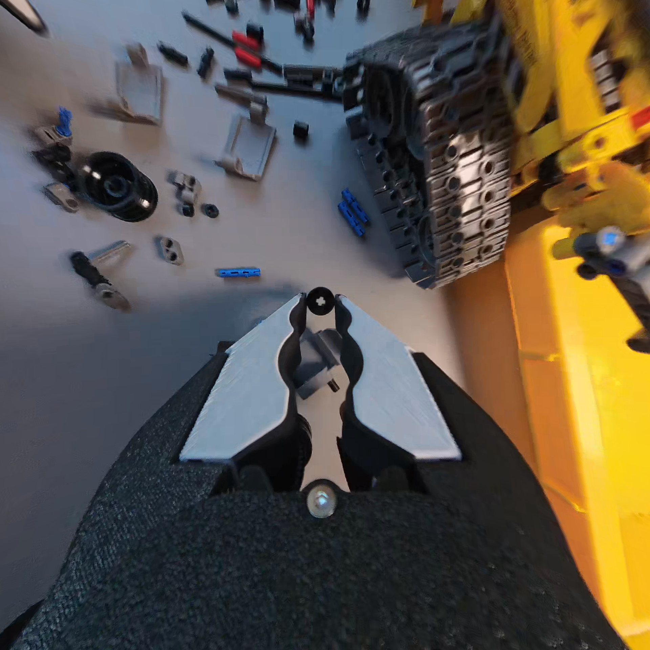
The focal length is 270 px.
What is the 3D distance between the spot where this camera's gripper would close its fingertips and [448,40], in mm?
113

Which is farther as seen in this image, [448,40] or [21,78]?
[21,78]

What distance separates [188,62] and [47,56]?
0.08 m

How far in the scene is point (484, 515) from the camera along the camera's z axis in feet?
0.17

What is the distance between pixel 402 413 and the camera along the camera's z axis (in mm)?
73

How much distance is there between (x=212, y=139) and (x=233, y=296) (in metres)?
0.10

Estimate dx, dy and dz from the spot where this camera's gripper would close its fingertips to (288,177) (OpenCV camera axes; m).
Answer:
(-0.023, -0.078, 0.019)

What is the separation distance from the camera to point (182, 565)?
4.4cm

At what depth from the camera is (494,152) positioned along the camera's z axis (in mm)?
111

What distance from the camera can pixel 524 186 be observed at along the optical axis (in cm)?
11.8

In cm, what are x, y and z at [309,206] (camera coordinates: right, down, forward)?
(-1.0, -7.5, 17.3)

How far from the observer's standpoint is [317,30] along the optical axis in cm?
17.0

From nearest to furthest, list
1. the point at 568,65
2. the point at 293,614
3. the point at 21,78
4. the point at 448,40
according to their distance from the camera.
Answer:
the point at 293,614, the point at 568,65, the point at 448,40, the point at 21,78

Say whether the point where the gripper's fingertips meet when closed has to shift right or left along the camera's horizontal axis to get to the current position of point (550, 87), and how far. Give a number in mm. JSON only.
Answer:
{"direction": "right", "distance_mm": 61}

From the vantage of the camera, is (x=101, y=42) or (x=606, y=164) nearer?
(x=606, y=164)

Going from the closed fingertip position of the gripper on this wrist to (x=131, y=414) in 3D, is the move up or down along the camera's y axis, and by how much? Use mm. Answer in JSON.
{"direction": "down", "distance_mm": 70}

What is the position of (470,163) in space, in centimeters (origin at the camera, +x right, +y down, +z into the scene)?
(6.0, -6.6, 11.2)

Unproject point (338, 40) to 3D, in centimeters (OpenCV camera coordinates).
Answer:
(0.9, -17.8, 17.0)

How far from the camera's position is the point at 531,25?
72 millimetres

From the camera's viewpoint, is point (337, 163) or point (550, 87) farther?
point (337, 163)

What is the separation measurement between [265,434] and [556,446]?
0.16 metres

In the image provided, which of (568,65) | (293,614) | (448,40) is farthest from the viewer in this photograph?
(448,40)

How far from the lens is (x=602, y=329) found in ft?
0.59

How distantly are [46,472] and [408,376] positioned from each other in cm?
22.3

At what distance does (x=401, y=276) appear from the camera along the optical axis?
0.18 m

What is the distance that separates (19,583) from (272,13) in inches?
14.94
